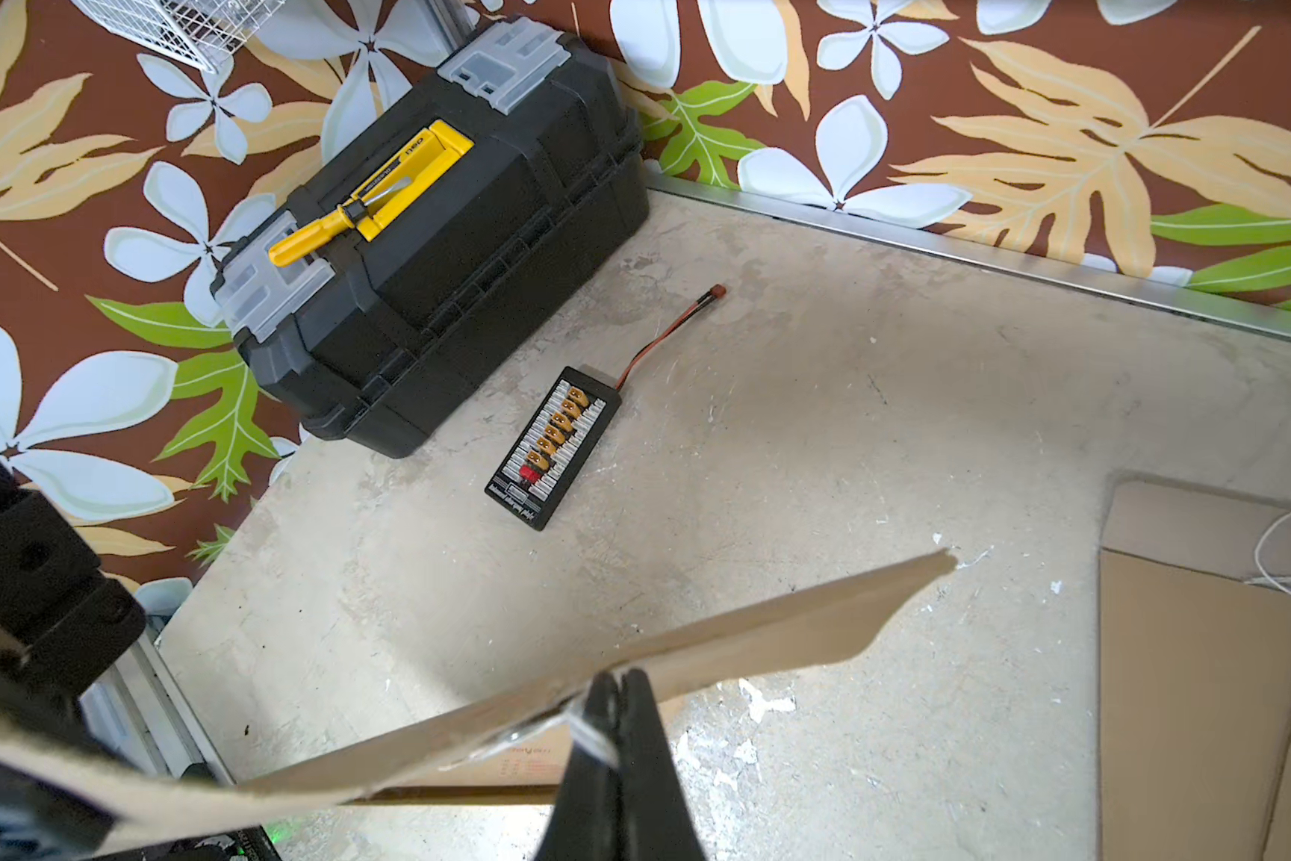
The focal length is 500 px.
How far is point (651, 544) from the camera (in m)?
0.429
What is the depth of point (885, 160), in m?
0.464
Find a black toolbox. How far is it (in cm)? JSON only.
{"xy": [375, 331], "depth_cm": 42.9}
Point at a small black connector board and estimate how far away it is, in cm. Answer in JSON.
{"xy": [545, 459], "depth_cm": 47.4}
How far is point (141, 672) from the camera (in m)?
0.535
